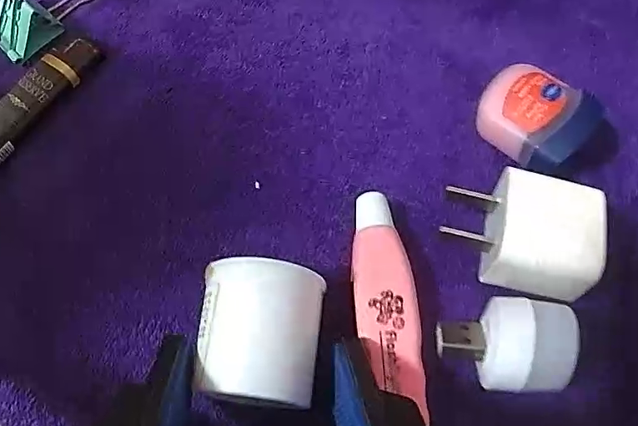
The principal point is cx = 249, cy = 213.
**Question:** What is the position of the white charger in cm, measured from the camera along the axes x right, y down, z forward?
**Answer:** (6.8, 0.5, 11.0)

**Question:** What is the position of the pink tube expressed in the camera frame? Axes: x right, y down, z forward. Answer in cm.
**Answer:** (3.1, 1.7, 12.4)

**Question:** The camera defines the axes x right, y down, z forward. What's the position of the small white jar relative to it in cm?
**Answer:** (0.0, 2.2, 10.8)

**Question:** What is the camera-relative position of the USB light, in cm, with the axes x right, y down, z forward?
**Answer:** (6.0, 2.8, 10.3)

